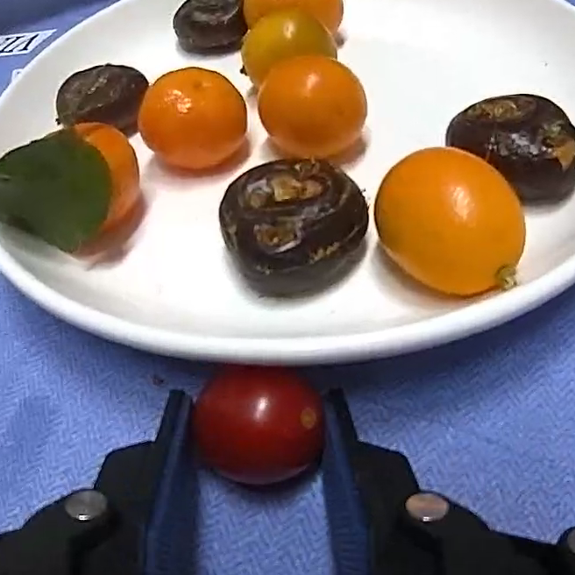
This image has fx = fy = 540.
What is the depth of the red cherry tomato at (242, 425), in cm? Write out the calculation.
True size: about 2.8 cm
Edge pixels: (192, 425), (322, 425)
Size in pixels = 322 - 192 = 130 px
Depth = focal length * true size / size in pixels = 540 * 2.8 / 130 = 11.6 cm
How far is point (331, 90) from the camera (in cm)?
16.3
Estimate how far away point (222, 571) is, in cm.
10.9
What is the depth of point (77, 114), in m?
0.204
